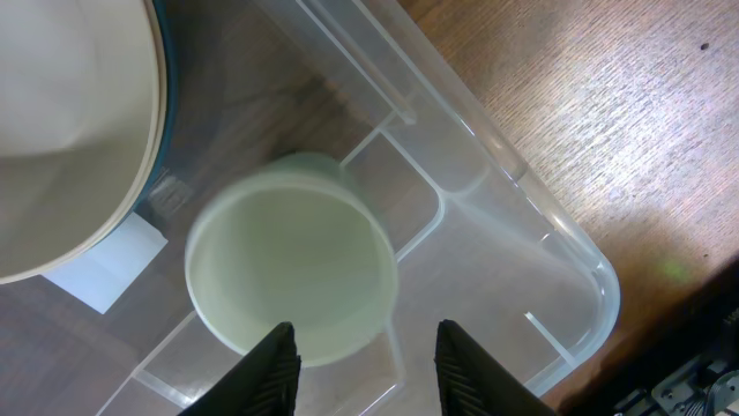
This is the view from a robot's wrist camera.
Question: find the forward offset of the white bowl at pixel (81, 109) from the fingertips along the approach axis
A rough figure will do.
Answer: It's 5 in.

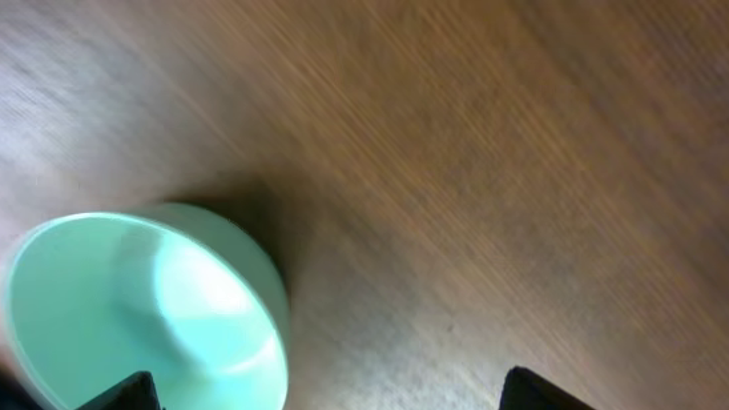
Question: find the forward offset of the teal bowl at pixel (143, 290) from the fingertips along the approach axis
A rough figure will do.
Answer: It's 4 in.

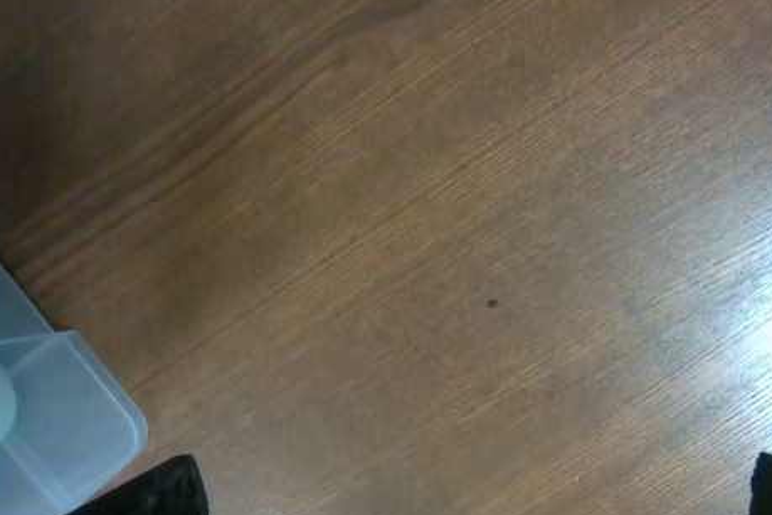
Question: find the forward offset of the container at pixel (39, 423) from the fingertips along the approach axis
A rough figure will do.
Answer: It's 6 in.

